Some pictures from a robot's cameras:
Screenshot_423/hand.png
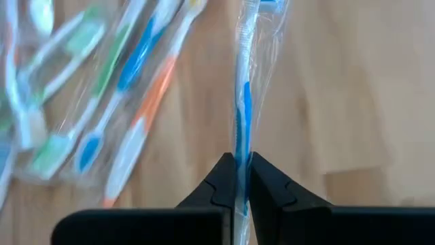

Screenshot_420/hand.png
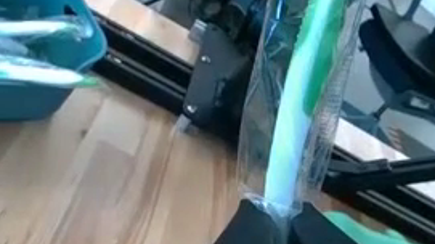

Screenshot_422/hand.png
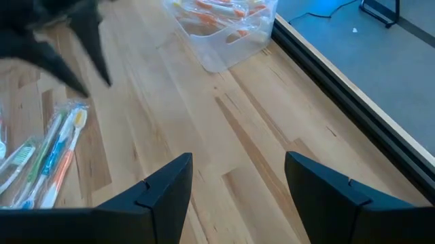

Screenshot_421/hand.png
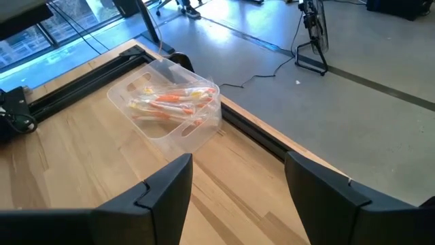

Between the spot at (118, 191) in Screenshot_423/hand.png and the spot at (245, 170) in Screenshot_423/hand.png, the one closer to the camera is the spot at (245, 170) in Screenshot_423/hand.png.
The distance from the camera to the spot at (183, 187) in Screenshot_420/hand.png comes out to 0.466 m.
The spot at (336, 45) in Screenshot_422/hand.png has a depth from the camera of 1.432 m.
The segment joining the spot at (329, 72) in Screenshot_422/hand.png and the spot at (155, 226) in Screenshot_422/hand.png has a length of 0.317 m.
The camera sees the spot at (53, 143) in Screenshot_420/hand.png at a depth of 0.425 m.
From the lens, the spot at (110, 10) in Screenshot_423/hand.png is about 0.180 m away.
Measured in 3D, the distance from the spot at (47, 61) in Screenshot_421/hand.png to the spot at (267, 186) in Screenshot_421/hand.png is 3.428 m.
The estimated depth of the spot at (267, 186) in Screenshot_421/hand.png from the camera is 0.319 m.
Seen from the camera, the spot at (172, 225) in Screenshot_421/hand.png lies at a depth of 0.075 m.
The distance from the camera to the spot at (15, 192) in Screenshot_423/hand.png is 0.164 m.
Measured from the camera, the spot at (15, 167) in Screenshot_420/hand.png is 0.387 m away.
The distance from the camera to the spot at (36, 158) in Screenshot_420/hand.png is 0.404 m.
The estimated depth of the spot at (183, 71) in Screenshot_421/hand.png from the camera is 0.425 m.
